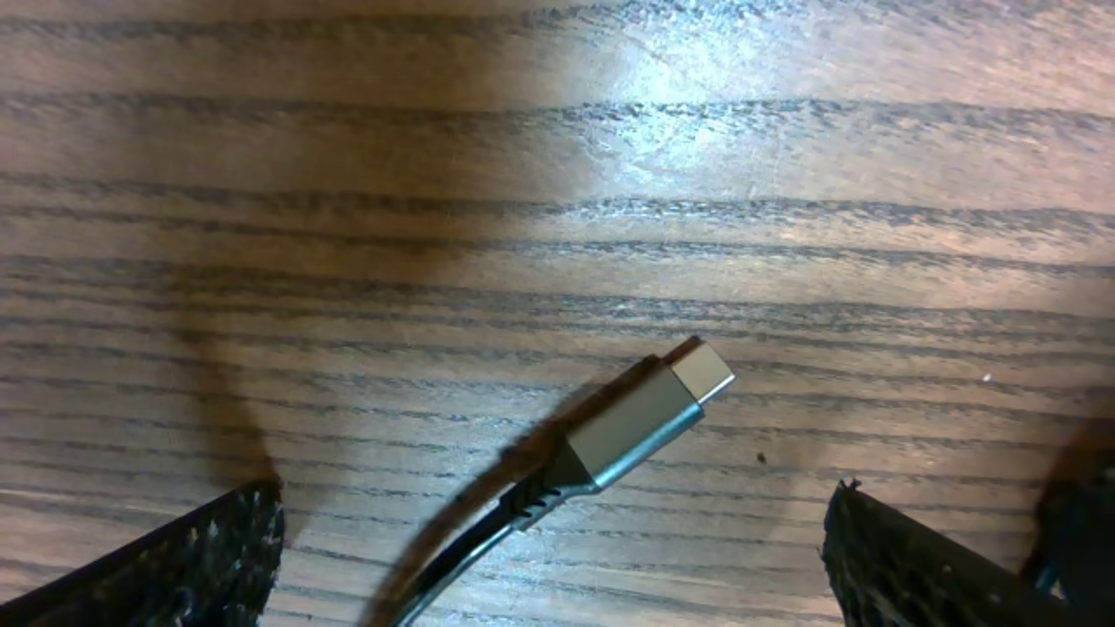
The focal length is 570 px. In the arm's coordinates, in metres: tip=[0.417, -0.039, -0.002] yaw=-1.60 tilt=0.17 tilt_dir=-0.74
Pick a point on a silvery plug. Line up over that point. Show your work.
Silvery plug: pixel (645, 420)
Spot straight below the gripper: (552, 503)
Gap right in the image ≈ 0.017 m
Gap up in the image ≈ 0.015 m
Image right, in the arm's axes = (cos(yaw), sin(yaw)) = (cos(-1.60), sin(-1.60)) = (-0.029, -1.000)
Image up, in the arm's axes = (-sin(yaw), cos(yaw)) = (1.000, -0.029)
Move = gap right * image right + gap up * image up = 0.017 * (-0.029, -1.000) + 0.015 * (1.000, -0.029) = (0.015, -0.017) m
Goal = tip + move = (0.417, -0.039) + (0.015, -0.017) = (0.432, -0.056) m
Length of the move = sqrt(0.015^2 + (-0.017)^2) = 0.023 m
Lined up before the move (within 0.02 m)? 0.023 >= 0.02, so no
